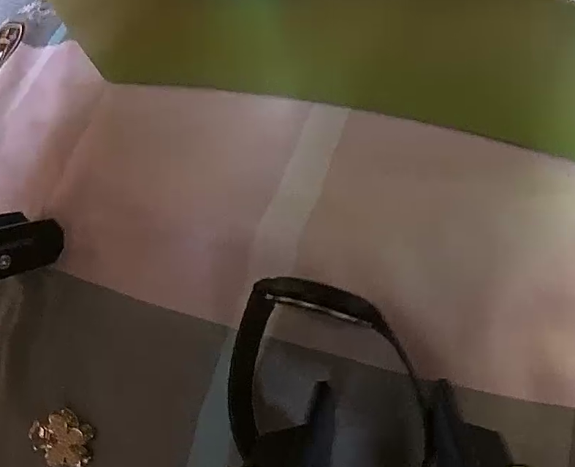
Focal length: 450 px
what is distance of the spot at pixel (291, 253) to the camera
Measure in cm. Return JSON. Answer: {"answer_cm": 15.8}
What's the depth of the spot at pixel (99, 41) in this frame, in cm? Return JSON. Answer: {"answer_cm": 18.9}
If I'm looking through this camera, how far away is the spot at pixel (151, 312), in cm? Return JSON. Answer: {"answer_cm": 16.2}
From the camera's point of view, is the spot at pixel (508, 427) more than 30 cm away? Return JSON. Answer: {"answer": false}
